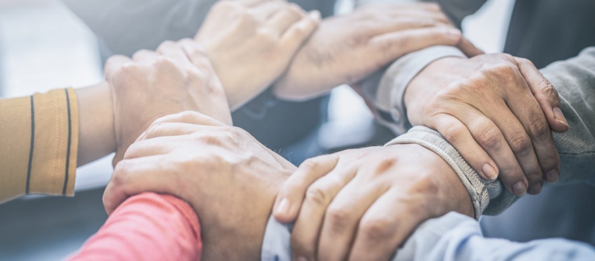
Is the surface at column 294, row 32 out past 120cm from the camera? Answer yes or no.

no

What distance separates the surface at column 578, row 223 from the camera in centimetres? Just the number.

58.9

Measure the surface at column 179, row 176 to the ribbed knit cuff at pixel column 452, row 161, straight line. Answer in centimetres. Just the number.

19.8

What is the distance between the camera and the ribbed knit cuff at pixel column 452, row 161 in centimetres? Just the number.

41.7

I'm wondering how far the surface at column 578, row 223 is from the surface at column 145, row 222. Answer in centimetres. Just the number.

45.9

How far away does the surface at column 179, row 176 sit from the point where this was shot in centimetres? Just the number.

37.6

